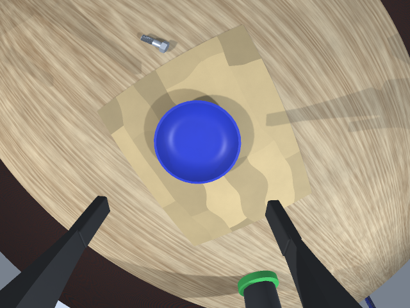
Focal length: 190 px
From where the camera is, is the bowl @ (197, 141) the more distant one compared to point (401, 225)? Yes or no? No.
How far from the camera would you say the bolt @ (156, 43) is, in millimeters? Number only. 190
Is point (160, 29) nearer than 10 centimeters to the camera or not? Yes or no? No.
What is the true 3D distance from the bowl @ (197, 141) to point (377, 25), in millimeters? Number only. 353
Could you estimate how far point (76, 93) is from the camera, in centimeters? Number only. 21.7
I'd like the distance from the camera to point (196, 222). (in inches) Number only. 11.3
